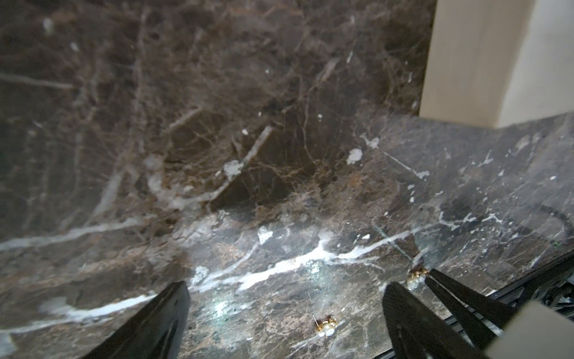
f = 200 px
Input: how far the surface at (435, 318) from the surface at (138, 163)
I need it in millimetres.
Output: 122
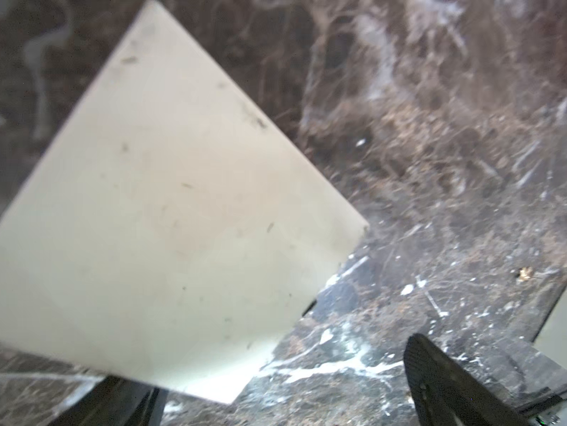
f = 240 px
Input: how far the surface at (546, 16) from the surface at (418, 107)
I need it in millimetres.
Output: 88
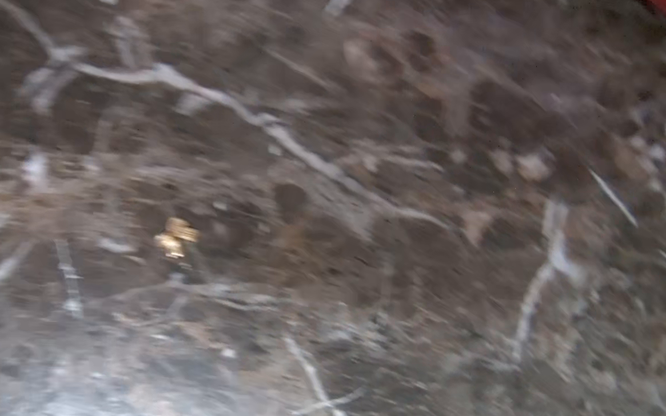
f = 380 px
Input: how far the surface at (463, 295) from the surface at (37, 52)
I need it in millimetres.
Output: 218
